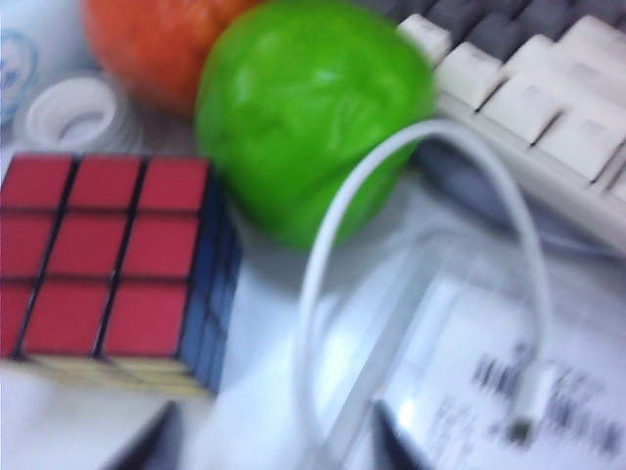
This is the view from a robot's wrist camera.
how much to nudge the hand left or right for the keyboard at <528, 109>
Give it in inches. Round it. 3 inches right
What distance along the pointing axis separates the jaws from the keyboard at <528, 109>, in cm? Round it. 10 centimeters
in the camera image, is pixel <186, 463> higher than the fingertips no
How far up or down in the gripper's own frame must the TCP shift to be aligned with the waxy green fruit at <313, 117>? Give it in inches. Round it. 2 inches up
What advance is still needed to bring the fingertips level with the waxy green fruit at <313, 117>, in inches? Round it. 2 inches
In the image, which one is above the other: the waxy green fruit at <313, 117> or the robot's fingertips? the waxy green fruit at <313, 117>
